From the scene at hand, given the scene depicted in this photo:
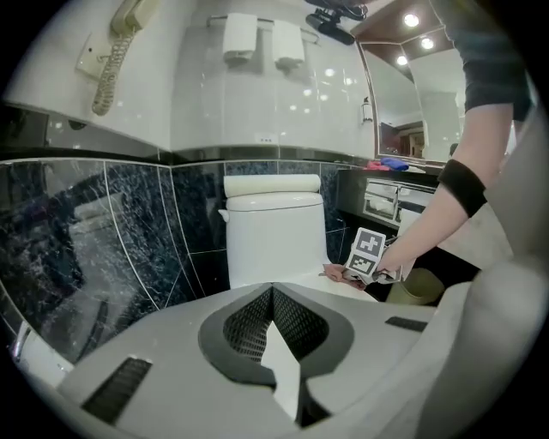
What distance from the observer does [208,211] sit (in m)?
0.528

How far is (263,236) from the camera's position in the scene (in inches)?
16.25

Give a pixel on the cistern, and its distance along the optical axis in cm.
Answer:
(273, 231), 41.5 cm

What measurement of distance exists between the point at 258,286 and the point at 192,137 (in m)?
0.584

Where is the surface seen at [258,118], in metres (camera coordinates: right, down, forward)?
(-0.056, -0.419, 0.470)

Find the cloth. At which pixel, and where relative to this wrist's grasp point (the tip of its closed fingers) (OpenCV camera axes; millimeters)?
[334, 273], offset (206, 135, 286)

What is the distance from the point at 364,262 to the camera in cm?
26.2

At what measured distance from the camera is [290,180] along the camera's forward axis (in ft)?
1.736

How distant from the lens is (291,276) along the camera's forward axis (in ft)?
1.508

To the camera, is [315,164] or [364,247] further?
[315,164]

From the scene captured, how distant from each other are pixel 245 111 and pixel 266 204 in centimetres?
41.5

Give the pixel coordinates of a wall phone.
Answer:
[117, 51]

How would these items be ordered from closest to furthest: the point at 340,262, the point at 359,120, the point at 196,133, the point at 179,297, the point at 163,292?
the point at 163,292, the point at 179,297, the point at 196,133, the point at 359,120, the point at 340,262

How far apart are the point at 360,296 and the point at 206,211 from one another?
64.5 cm

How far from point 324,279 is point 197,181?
0.619m

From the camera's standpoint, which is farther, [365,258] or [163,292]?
[163,292]

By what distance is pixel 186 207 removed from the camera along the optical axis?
496 millimetres

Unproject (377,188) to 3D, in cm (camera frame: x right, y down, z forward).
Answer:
(44.2, -12.3, 44.7)

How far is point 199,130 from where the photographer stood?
42.2 centimetres

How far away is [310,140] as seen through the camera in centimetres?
55.9
